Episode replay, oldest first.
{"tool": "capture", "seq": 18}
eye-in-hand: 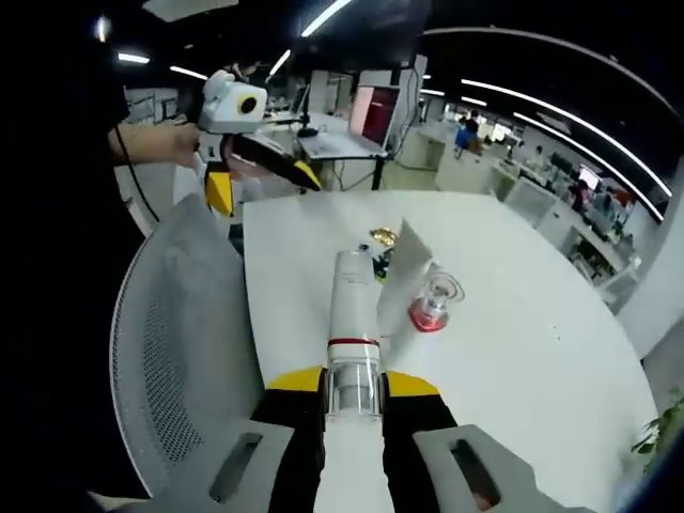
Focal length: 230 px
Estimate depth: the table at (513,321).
39.5 centimetres
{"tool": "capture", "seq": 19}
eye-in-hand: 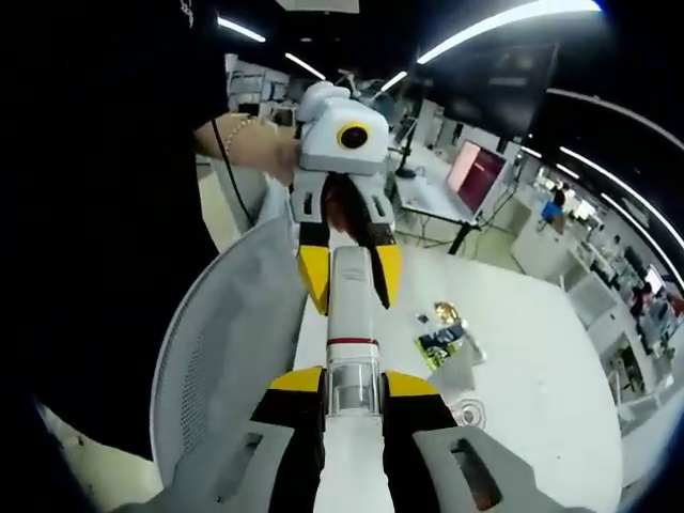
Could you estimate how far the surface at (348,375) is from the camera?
10.0 centimetres
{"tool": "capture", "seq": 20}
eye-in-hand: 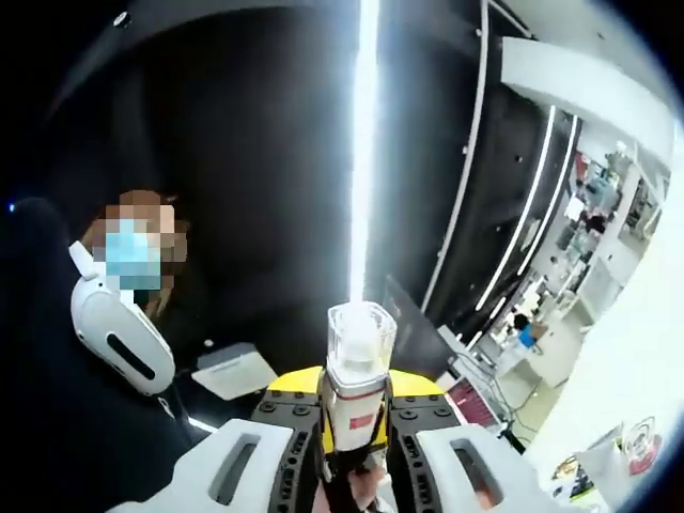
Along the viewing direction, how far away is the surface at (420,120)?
190.4 centimetres
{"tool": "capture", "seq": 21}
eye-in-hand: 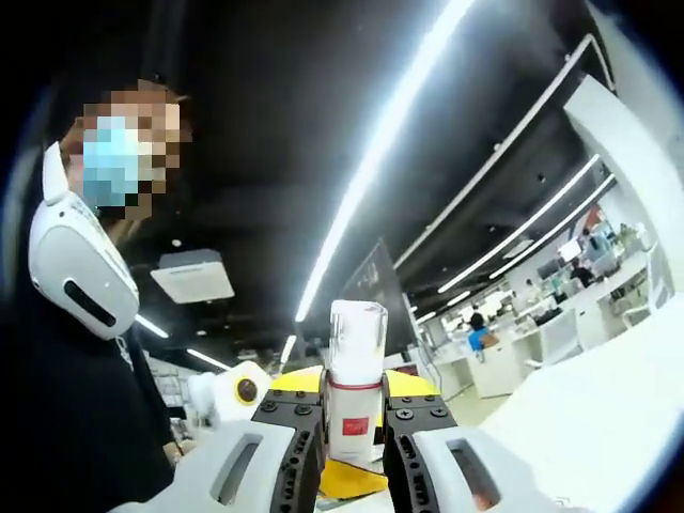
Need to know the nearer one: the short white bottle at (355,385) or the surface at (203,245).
The short white bottle at (355,385)
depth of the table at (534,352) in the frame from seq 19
46.4 centimetres
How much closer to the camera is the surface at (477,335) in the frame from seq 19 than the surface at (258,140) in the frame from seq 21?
110.0 centimetres
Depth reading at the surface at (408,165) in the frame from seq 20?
220.4 centimetres
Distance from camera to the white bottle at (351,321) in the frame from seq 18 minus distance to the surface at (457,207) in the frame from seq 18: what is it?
-66.5 centimetres
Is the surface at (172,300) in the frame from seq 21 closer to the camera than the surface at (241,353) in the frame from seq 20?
No
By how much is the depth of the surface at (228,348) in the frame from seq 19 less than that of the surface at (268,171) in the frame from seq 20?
140.6 centimetres
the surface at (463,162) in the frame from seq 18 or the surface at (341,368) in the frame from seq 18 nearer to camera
The surface at (341,368) in the frame from seq 18
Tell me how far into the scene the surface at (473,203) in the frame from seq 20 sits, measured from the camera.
299.5 centimetres
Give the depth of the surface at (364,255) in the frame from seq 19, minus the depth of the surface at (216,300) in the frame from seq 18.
-14.7 centimetres
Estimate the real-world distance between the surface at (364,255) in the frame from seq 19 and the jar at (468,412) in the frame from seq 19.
18.9 centimetres
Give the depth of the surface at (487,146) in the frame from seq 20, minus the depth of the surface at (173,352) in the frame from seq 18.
225.7 centimetres
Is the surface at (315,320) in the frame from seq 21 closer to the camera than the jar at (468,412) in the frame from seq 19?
No
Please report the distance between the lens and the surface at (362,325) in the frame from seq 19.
12.1 centimetres
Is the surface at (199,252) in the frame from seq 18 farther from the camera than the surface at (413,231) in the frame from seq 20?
No
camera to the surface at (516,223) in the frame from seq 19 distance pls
299.9 centimetres
